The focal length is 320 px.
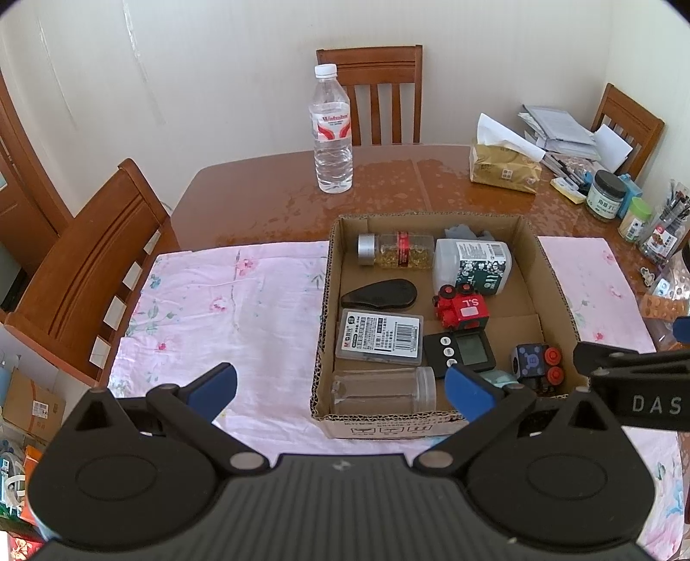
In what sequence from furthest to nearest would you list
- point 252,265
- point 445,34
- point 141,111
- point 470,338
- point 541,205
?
1. point 141,111
2. point 445,34
3. point 541,205
4. point 252,265
5. point 470,338

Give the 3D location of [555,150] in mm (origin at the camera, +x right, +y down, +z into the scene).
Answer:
(775, -507, 894)

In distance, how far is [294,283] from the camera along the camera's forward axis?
416mm

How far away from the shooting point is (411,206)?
0.50m

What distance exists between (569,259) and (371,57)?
38.69 inches

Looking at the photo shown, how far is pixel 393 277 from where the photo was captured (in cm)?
39.2

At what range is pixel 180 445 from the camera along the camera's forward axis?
59 millimetres

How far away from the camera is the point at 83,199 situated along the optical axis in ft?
4.49

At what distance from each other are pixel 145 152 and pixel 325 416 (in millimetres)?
1546

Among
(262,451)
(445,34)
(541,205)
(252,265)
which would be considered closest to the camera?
(262,451)

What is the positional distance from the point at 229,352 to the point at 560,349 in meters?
0.37

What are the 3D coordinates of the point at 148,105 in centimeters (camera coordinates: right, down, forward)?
(-83.6, -80.1, 103.7)

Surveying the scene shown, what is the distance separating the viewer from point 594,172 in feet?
1.72

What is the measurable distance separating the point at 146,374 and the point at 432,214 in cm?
41.1

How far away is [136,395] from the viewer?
32.5cm

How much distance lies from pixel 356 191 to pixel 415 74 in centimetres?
79.9

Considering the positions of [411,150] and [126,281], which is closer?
[126,281]

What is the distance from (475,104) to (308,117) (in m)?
0.70

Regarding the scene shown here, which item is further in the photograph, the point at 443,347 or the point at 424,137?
the point at 424,137

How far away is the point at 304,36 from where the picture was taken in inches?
35.44

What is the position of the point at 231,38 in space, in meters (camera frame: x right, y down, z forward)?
(-0.411, -0.940, 0.872)

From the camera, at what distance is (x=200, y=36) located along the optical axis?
0.84 metres

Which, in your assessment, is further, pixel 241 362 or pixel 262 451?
pixel 241 362
